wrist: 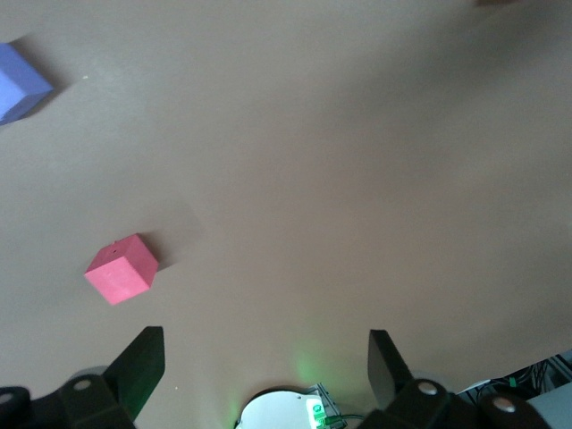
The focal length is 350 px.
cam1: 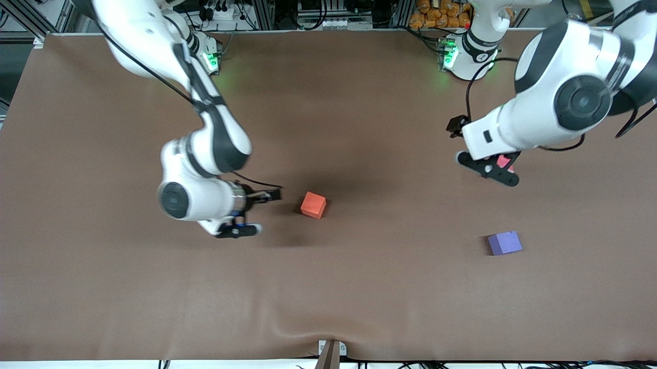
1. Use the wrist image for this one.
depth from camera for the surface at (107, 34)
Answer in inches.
Roughly 15 in from the viewpoint.
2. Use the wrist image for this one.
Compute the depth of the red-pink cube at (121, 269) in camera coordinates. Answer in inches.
The red-pink cube at (121, 269) sits about 18 in away.
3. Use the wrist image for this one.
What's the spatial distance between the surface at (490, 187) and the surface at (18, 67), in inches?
Just about 25 in.
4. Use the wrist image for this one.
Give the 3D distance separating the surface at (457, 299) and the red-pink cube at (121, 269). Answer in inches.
It comes to 22 in.
